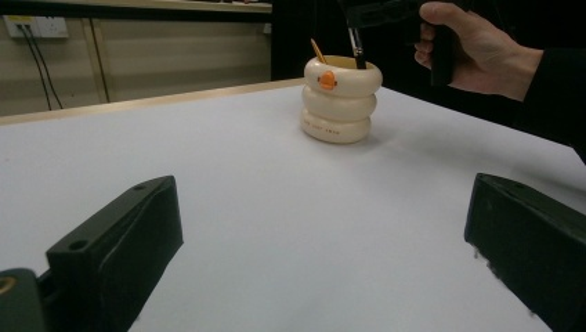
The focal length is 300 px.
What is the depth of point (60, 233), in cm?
22.3
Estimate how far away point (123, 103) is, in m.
0.506
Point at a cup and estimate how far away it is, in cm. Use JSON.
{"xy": [340, 87], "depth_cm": 36.0}
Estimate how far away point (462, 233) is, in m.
0.271
